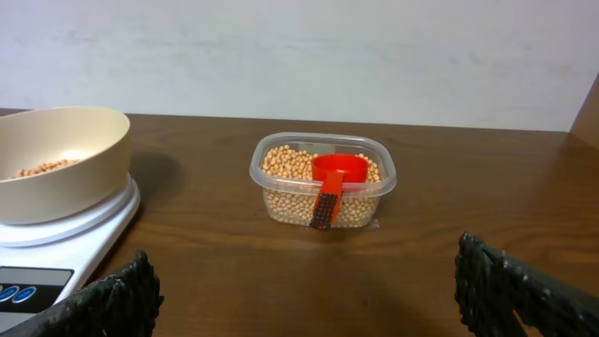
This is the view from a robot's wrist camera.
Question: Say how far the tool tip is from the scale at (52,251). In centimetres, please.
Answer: Something like 29.5cm.

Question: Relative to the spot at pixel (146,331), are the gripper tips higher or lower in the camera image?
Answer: The gripper tips are higher in the camera image.

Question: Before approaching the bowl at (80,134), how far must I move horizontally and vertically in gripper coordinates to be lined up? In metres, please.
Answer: Move the gripper 0.271m to the left and 0.047m down.

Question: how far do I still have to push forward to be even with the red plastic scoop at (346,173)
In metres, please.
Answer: 0.221m or so.

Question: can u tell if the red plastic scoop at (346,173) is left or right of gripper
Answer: Right for the red plastic scoop at (346,173).

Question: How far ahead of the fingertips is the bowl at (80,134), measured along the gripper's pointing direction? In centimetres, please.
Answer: Looks like 28.3cm.

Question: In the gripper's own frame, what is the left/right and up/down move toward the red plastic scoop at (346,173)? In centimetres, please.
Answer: It's 5.2cm to the right and 7.0cm down.

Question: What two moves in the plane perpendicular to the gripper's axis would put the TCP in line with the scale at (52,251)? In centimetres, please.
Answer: Shift 22.7cm to the left and 11.6cm down.

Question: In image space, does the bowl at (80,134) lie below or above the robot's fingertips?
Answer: In the image, the bowl at (80,134) is above the robot's fingertips.

